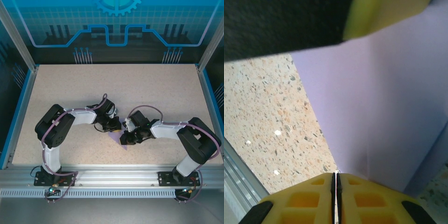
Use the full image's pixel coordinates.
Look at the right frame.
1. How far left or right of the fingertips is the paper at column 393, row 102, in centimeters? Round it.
2 to the right
